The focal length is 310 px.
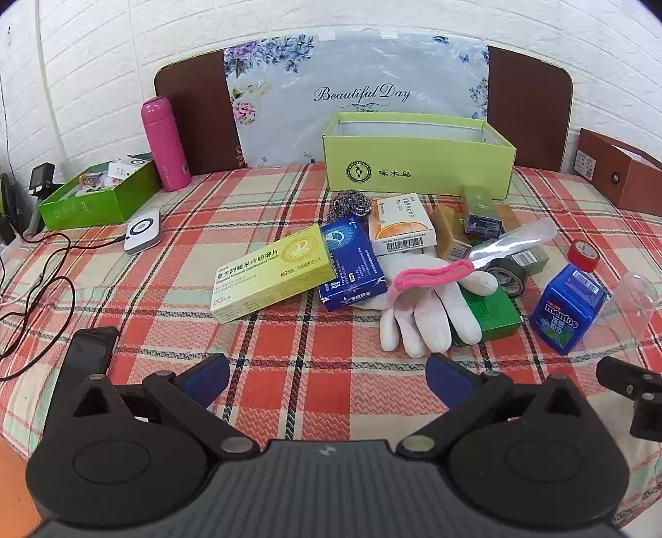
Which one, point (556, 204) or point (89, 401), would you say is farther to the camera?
point (556, 204)

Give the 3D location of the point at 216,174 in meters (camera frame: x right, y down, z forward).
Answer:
(-0.221, -0.211, 0.565)

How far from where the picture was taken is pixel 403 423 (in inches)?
7.57

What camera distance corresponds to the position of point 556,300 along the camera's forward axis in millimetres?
204

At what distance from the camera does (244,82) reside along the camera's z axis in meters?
0.462

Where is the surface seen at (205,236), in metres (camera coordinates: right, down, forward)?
(-0.163, -0.058, 0.391)

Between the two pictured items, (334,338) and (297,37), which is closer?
(334,338)

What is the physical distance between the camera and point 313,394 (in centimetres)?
21.6

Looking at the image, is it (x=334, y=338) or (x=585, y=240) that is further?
(x=585, y=240)

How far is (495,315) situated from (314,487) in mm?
235

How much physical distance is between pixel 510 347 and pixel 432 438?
21.5 cm

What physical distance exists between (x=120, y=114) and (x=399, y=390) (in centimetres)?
76.2

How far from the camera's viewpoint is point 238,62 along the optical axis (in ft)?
1.439

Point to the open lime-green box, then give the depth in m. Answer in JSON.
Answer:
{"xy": [418, 162], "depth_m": 0.392}

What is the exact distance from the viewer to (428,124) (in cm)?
48.1

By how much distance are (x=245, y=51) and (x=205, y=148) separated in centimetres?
21.7

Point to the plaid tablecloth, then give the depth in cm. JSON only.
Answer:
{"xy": [290, 373], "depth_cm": 23.2}

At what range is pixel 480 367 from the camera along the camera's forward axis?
21.7 cm

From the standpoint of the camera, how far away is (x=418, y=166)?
0.396m
